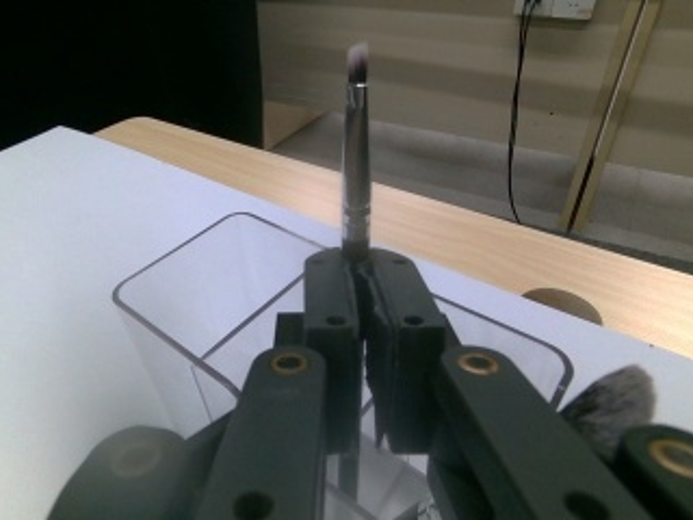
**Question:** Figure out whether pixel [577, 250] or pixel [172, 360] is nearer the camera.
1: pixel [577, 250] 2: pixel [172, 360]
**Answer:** 2

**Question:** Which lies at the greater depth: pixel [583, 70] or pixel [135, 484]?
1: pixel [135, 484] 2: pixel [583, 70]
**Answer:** 2

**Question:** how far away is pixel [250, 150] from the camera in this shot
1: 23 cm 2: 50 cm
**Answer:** 2

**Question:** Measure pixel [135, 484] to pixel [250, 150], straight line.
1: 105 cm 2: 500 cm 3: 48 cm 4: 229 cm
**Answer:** 3

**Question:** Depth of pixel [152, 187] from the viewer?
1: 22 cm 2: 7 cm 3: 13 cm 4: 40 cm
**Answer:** 4

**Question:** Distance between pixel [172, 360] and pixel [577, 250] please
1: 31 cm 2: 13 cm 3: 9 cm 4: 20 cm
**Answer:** 1

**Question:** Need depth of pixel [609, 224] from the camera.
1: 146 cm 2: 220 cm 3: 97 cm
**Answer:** 1

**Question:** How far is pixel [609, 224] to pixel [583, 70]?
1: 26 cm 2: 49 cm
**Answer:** 2

